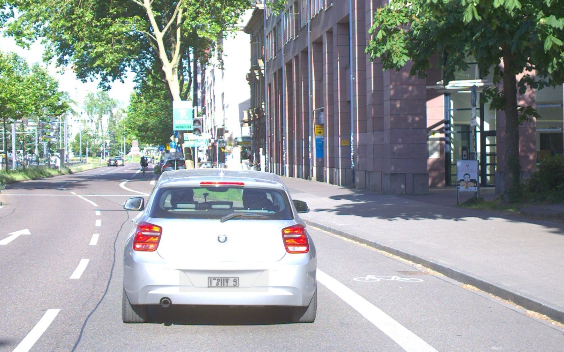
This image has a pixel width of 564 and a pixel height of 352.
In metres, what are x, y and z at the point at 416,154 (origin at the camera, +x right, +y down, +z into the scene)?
(4.59, -0.75, 40.93)

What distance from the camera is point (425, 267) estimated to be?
56.3 feet

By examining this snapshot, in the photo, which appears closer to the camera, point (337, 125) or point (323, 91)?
point (337, 125)

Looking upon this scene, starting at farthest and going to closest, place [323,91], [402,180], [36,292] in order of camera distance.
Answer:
1. [323,91]
2. [402,180]
3. [36,292]

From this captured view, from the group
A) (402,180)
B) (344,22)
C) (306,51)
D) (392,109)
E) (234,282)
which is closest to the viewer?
(234,282)

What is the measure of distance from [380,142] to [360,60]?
9.53m

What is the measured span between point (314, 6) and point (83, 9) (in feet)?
43.3

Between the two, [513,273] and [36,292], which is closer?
[36,292]

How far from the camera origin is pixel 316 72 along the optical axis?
226ft

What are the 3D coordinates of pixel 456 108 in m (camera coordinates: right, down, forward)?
(7.02, -2.68, 48.01)

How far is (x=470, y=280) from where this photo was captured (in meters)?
15.1

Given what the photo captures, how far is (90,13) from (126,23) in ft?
6.75

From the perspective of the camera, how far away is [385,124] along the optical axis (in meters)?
44.7

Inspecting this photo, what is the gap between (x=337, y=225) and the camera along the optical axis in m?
25.9

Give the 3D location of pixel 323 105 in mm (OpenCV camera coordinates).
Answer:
(2210, -3683, 63339)

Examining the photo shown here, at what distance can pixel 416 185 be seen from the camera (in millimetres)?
40955

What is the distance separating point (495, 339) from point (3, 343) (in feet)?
13.6

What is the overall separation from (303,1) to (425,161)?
34467 millimetres

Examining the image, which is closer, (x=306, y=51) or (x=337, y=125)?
(x=337, y=125)

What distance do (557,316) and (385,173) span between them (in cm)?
3316

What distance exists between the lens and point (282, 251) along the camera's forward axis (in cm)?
1005

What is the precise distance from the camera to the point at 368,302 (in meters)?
12.9

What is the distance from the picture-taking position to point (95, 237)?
2254 centimetres
